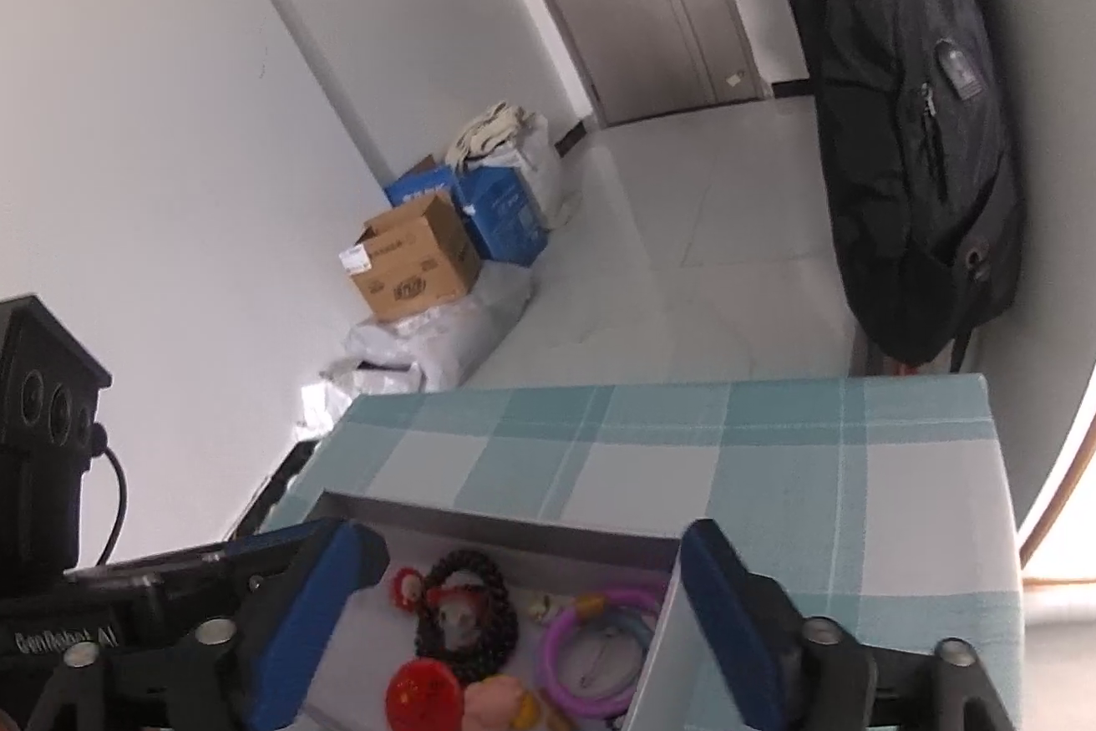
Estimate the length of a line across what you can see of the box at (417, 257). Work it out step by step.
Real size ≈ 29.1 cm
Edges: (358, 287), (466, 233)
Apparent size = √((466 − 358)² + (287 − 233)²) = 121 px
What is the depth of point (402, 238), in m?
1.10
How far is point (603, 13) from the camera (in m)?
1.88
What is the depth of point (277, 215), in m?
1.07
